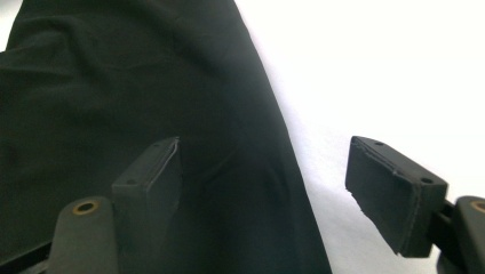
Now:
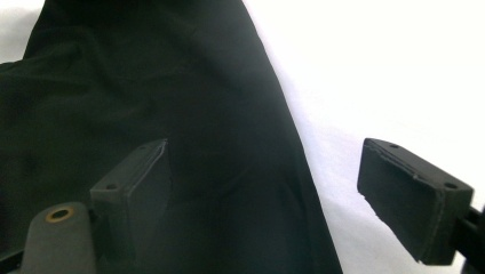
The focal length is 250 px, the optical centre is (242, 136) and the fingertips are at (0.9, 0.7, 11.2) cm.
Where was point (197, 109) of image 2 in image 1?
[181, 96]
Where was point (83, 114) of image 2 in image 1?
[67, 103]
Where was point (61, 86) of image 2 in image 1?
[44, 76]
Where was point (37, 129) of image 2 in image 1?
[20, 120]
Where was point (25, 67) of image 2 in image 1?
[7, 59]
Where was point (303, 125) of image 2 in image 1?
[288, 109]
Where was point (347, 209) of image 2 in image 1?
[333, 191]
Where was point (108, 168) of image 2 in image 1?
[92, 157]
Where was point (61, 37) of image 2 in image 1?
[43, 26]
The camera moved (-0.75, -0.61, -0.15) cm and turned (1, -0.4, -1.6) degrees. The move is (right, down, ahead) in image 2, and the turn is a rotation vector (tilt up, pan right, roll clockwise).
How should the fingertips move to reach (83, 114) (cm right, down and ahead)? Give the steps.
In image 1: (67, 103)
Lens distortion: small
Corrected for the turn = (67, 103) rotated by (-1, 0.4, 1.6) degrees = (71, 103)
Shift in x = 71 - 83 = -12 px
Pixels from centre = 71 - 242 = -171 px
Depth = (focal length * move right - pixels from centre * move ahead) / shift = (250 * (-0.75) - (-171) * (-0.15)) / (-12) = (-187.5 - 25.65) / (-12) = -213.15 / (-12) = 17.8 cm
Right of the camera = (x - centre x) * depth / focal length = (83 - 242) * 17.8 / 250 = -11.3 cm
Down from the camera = (y - centre y) * depth / focal length = (114 - 136) * 17.8 / 250 = -1.6 cm
From the fingertips = (right, down, depth) - fingertips = (-11.3, -1.6, 17.8) - (0.9, 0.7, 11.2) = (-12.2, -2.3, 6.6) cm
If I closed now, would that point be between the fingertips? no
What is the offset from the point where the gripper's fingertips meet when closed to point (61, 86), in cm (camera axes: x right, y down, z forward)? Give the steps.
In image 1: (44, 76)
Lens distortion: small
Corrected for the turn = (44, 76) rotated by (-1, 0.4, 1.6) degrees = (49, 75)
Shift in x = 49 - 61 = -12 px
Pixels from centre = 49 - 242 = -193 px
Depth = (focal length * move right - pixels from centre * move ahead) / shift = (250 * (-0.75) - (-193) * (-0.15)) / (-12) = (-187.5 - 28.95) / (-12) = -216.45 / (-12) = 18.0 cm
Right of the camera: about -13.2 cm
Down from the camera: about -3.7 cm
From the fingertips = (right, down, depth) - fingertips = (-13.2, -3.7, 18.0) - (0.9, 0.7, 11.2) = (-14.1, -4.4, 6.8) cm
If I closed now, would that point be between the fingertips? no
